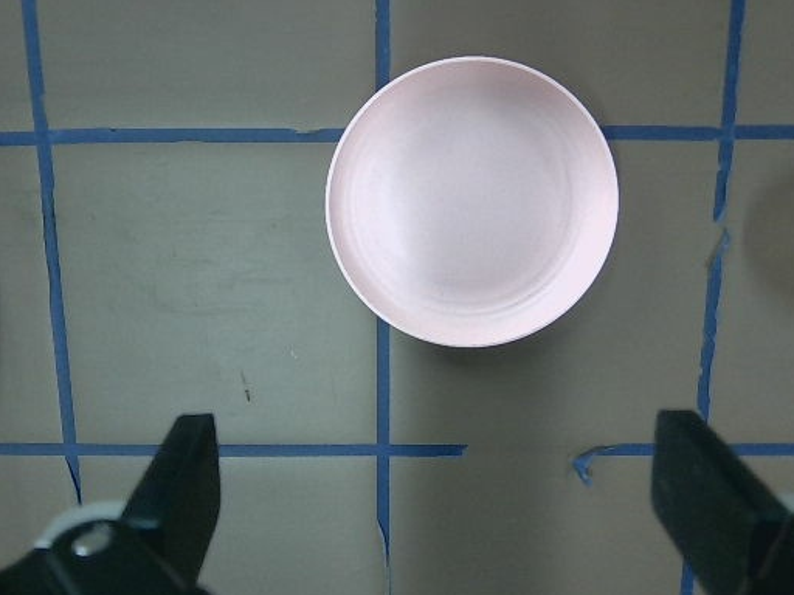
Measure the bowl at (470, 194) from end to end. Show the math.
Actual span ≈ 19.6 cm
Endpoints: (326, 202), (617, 202)
Span in the image = 617 − 326 = 291 px
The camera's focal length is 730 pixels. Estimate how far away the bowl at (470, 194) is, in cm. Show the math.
Distance from the camera = focal length × actual span / span in the image = 730 × 19.6 / 291 = 49.2 cm
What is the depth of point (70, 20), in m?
0.492
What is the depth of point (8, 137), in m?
0.507
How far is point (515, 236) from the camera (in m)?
0.511
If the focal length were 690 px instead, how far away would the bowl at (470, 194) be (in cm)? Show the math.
Distance from the camera = focal length × actual span / span in the image = 690 × 19.6 / 291 = 46.5 cm
